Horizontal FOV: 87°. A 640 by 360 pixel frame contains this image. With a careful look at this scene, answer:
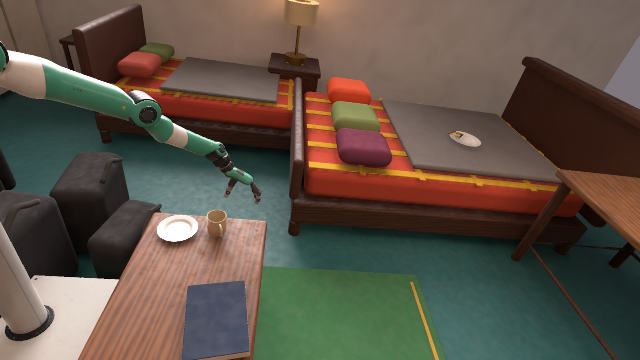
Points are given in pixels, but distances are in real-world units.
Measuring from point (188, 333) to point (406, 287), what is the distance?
143.1 cm

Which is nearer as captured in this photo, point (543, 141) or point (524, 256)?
point (524, 256)

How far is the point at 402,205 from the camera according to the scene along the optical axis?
2.418m

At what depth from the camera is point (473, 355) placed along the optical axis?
1.888 metres

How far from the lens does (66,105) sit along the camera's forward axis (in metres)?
3.428

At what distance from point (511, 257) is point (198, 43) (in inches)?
151.62

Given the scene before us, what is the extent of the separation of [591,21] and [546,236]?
10.253 feet

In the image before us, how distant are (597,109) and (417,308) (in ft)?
6.880

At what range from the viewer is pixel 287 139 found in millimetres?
3064

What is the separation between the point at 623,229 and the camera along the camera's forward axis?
1753 millimetres

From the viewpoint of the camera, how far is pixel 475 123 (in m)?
3.178

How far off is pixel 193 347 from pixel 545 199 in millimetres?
2475

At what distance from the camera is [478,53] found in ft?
13.715

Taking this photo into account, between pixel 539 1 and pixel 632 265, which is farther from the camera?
pixel 539 1

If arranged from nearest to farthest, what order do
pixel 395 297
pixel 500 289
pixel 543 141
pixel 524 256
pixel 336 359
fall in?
pixel 336 359, pixel 395 297, pixel 500 289, pixel 524 256, pixel 543 141

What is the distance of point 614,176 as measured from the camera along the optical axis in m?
2.227

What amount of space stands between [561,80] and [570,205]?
3.764 feet

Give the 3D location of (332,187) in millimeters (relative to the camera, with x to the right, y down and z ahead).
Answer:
(84, 50, 2279)

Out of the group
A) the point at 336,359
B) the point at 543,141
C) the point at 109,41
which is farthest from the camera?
the point at 543,141

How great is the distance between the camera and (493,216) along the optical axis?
2.480 m

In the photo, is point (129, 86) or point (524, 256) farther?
point (129, 86)

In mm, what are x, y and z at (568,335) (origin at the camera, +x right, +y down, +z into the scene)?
(1536, 961, 2094)

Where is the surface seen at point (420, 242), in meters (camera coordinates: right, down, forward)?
(0.764, 0.475, 2.576)
